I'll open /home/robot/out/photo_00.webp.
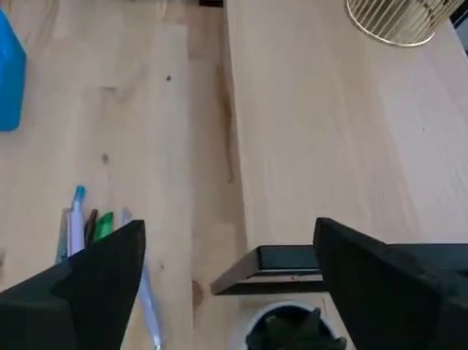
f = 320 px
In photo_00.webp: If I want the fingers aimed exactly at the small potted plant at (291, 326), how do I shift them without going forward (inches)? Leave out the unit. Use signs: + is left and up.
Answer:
(-2.1, -4.7)
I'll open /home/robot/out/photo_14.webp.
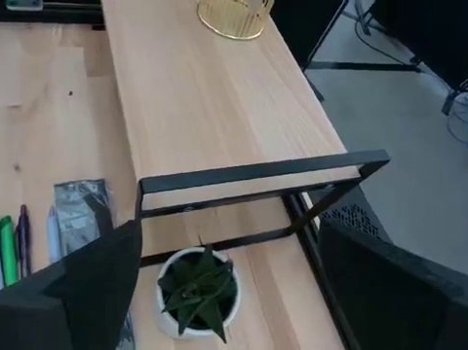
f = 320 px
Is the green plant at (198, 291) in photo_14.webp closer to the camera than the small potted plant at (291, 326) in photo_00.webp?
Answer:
no
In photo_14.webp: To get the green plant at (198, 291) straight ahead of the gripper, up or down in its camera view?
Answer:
down
